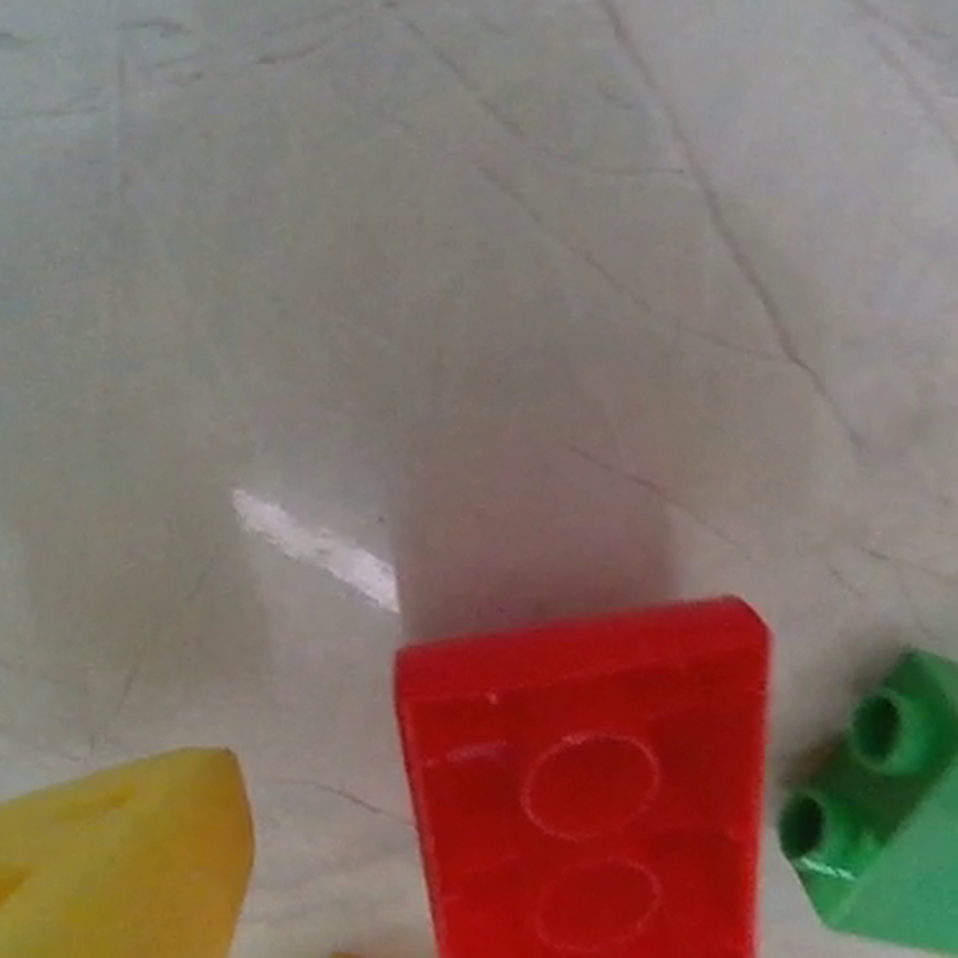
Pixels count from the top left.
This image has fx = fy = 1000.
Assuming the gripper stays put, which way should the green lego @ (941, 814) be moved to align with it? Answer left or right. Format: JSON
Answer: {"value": "left"}
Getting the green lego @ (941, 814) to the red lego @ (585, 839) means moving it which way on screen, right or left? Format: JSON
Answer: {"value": "left"}
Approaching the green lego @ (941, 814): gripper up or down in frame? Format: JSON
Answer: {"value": "down"}
